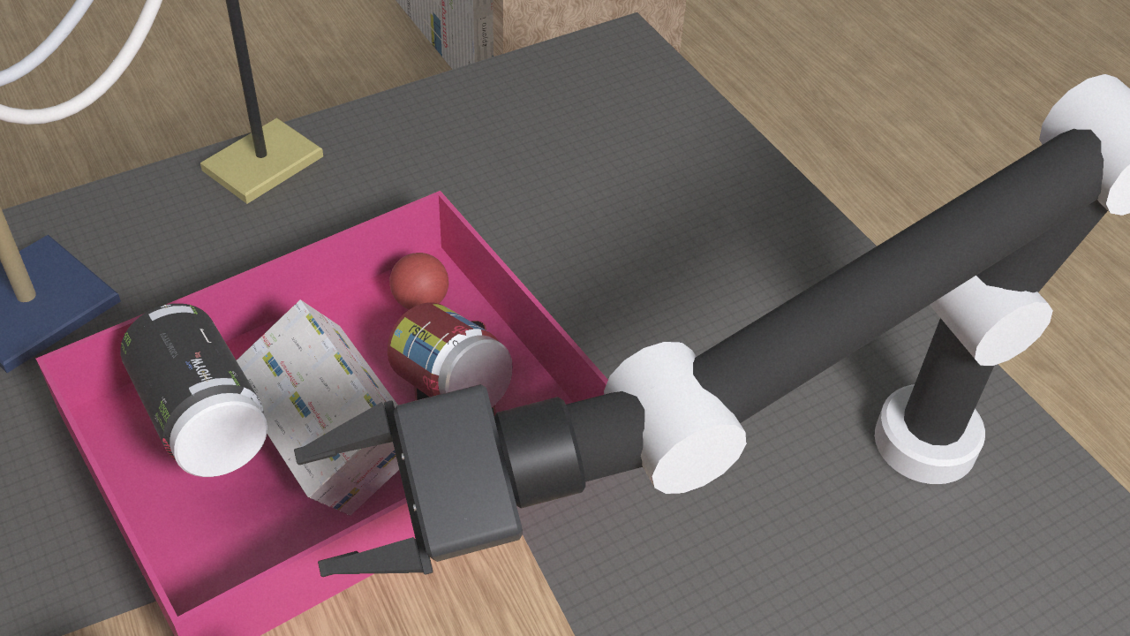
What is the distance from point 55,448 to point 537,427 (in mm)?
521

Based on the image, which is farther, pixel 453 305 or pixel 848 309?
pixel 453 305

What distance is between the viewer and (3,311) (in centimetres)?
118.3

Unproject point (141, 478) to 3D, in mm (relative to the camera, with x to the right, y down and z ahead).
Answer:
(-365, 138, 1076)

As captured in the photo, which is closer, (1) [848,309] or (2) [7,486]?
(1) [848,309]

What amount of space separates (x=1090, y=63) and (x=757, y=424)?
2.27 meters

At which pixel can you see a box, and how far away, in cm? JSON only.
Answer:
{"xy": [316, 399], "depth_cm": 103.9}

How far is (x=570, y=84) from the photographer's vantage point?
147.0 centimetres

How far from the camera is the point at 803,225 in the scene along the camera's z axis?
1322mm

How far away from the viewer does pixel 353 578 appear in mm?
1011

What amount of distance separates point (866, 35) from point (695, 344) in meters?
2.07

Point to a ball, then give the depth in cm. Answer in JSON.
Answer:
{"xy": [418, 280], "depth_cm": 117.6}

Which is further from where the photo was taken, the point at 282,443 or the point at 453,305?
the point at 453,305

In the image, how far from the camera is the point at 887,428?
1.10m

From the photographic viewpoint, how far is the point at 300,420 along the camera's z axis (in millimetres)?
1038

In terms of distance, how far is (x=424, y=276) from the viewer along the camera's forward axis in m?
1.18

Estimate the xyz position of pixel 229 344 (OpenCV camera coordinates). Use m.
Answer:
(-0.317, 0.025, 1.181)

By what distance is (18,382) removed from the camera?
3.759 ft

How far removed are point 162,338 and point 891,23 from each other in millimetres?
2470
